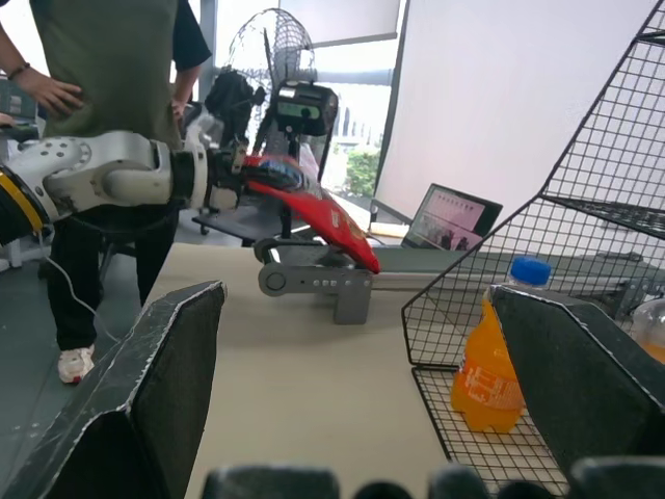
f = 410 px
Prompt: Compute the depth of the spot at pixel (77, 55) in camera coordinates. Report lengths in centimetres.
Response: 98.8

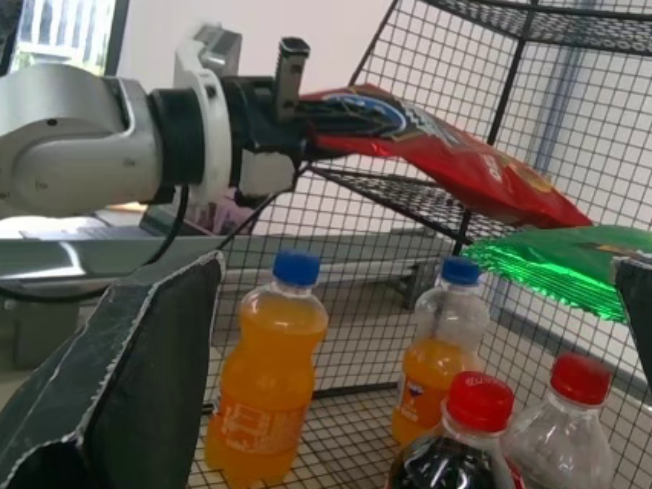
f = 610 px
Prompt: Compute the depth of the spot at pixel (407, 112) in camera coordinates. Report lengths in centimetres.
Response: 31.6

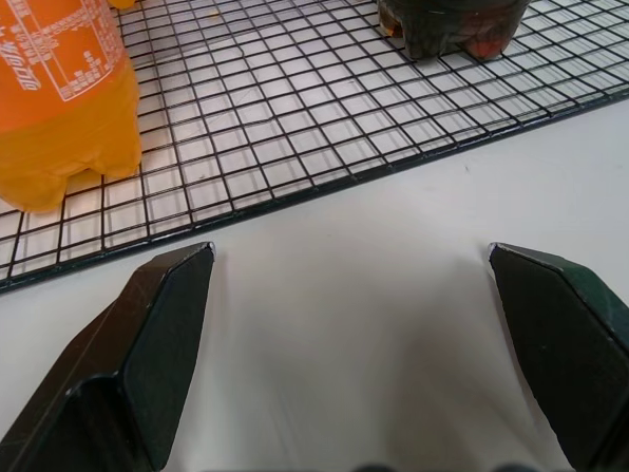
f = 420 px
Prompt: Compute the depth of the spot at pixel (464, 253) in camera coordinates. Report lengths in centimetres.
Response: 11.4

